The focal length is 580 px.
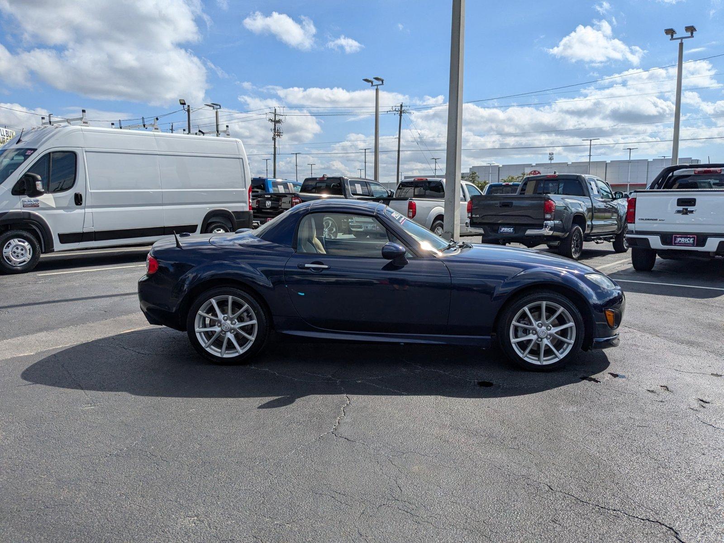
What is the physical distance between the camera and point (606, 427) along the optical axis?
12.4ft

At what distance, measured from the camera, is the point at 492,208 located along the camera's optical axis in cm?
1241

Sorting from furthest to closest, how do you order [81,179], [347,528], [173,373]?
1. [81,179]
2. [173,373]
3. [347,528]

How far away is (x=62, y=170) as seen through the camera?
34.6 ft

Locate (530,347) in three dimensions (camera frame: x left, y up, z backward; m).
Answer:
(-1.41, -0.64, -4.91)

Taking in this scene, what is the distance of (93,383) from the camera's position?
4.55 metres

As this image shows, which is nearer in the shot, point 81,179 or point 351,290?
point 351,290

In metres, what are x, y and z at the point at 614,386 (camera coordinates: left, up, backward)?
(-1.98, -0.90, -4.59)

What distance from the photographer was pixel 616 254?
14719 millimetres

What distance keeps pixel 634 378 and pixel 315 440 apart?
2.81 meters

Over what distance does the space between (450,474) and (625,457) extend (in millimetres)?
1070

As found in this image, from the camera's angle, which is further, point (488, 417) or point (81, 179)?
point (81, 179)

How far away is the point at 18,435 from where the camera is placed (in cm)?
357

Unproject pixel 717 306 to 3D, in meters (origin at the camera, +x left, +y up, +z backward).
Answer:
(-4.77, -0.46, -7.84)

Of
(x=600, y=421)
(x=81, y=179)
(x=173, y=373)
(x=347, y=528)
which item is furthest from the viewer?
(x=81, y=179)

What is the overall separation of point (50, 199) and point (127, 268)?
1.77 meters

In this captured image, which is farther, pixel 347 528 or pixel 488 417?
pixel 488 417

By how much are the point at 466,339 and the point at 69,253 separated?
38.5 feet

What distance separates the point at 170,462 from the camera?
10.6 feet

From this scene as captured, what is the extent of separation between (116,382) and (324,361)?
5.61 feet

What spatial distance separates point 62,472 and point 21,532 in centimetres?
55

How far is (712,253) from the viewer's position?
9.57 meters

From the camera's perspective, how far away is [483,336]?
16.1 feet
